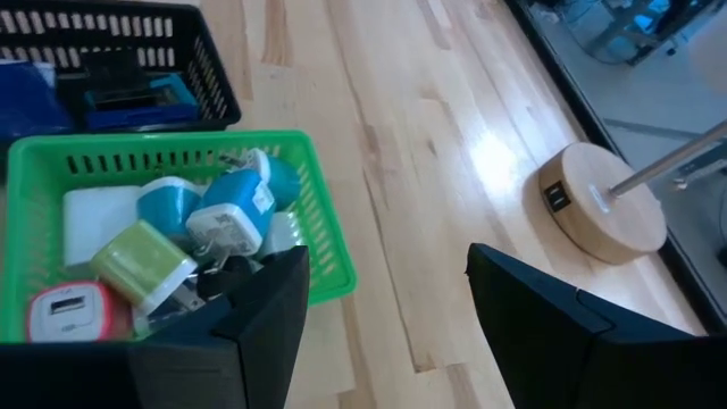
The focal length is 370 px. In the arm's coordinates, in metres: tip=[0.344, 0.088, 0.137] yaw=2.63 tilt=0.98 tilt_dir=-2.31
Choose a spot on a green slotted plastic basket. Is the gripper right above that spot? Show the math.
Green slotted plastic basket: pixel (329, 245)
Going straight down, the gripper lands at: (303, 358)
Gap right in the image ≈ 0.003 m
Gap up in the image ≈ 0.054 m
Image right, in the arm's axes = (cos(yaw), sin(yaw)) = (cos(2.63), sin(2.63)) = (-0.872, 0.490)
Image up, in the arm's axes = (-sin(yaw), cos(yaw)) = (-0.490, -0.872)
Move = gap right × image right + gap up × image up = 0.003 × (-0.872, 0.490) + 0.054 × (-0.490, -0.872) = (-0.029, -0.046) m
New position = tip + move = (0.344, 0.088) + (-0.029, -0.046) = (0.315, 0.042) m
Length of the move = √((-0.029)² + (-0.046)²) = 0.054 m
Lined up (within 0.02 m)? 0.054 ≥ 0.02, so no
